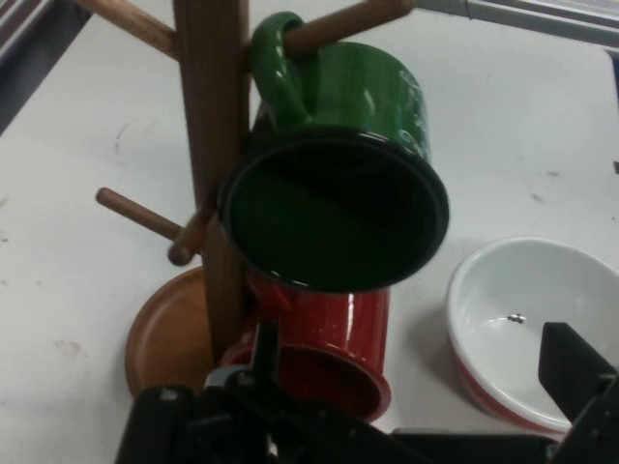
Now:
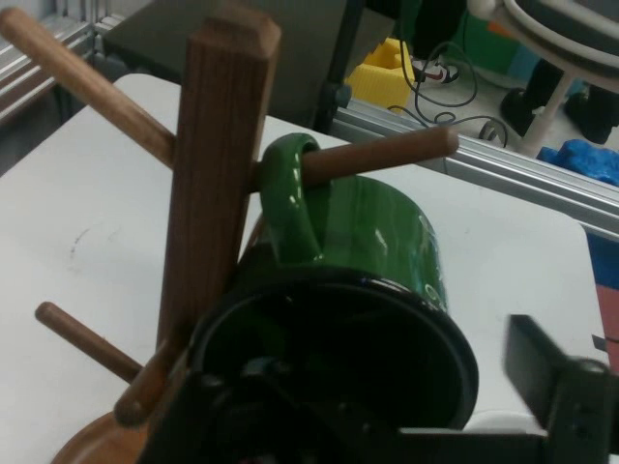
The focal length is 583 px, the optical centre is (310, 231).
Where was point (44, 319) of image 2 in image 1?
[103, 202]
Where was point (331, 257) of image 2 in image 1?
[320, 119]
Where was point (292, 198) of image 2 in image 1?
[278, 73]
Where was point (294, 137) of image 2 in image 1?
[276, 17]
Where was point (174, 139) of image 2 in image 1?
[174, 33]
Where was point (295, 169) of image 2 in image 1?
[278, 46]
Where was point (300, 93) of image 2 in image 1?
out of view
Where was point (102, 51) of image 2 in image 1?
out of view
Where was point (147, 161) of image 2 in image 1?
hidden
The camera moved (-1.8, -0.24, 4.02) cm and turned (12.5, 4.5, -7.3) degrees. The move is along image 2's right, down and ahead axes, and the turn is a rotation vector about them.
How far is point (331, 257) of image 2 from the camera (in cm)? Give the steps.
In image 1: (320, 119)
Lens distortion: small
Without the rotation = (320, 119) rotated by (-12.5, -4.5, 7.3) degrees = (280, 246)
Parallax in x = 280 - 331 = -51 px
Pixels from centre = 280 - 310 = -30 px
Depth = (focal length × move right - pixels from centre × move ahead) / parallax = (583 × (-1.8) - (-30) × 4.02) / (-51) = (-1049.4 - (-120.6)) / (-51) = -928.8 / (-51) = 18.2 cm
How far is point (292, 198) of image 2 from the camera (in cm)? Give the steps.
In image 1: (278, 73)
Lens distortion: small
Without the rotation = (278, 73) rotated by (-12.5, -4.5, 7.3) degrees = (246, 198)
Parallax in x = 246 - 292 = -46 px
Pixels from centre = 246 - 310 = -64 px
Depth = (focal length × move right - pixels from centre × move ahead) / parallax = (583 × (-1.8) - (-64) × 4.02) / (-46) = (-1049.4 - (-257.28)) / (-46) = -792.12 / (-46) = 17.2 cm
